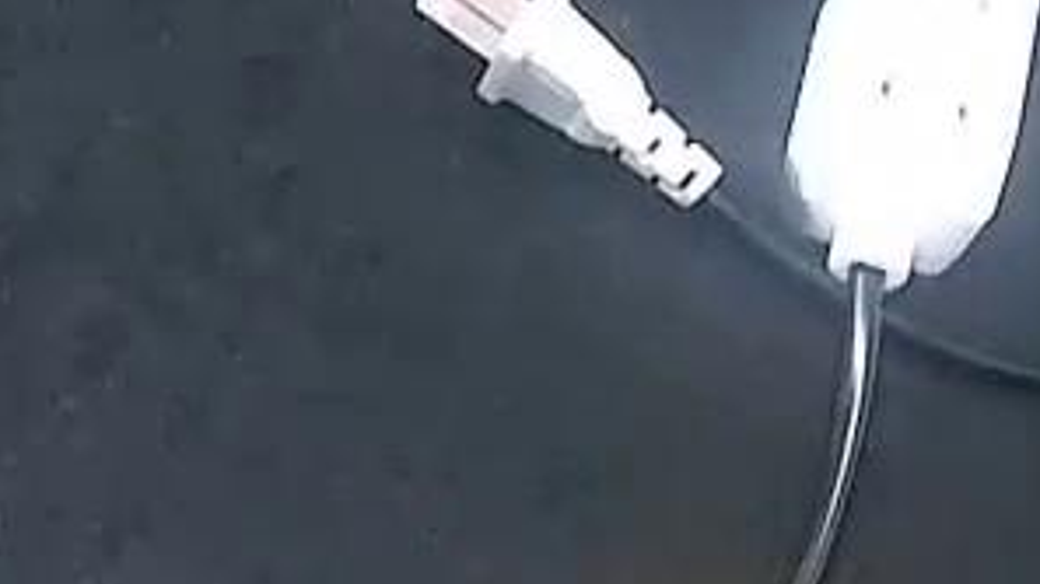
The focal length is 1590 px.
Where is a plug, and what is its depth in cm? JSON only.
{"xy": [555, 57], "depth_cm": 25.0}
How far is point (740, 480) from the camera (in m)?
0.237
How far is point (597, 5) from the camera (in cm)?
27.8
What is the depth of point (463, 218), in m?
0.254
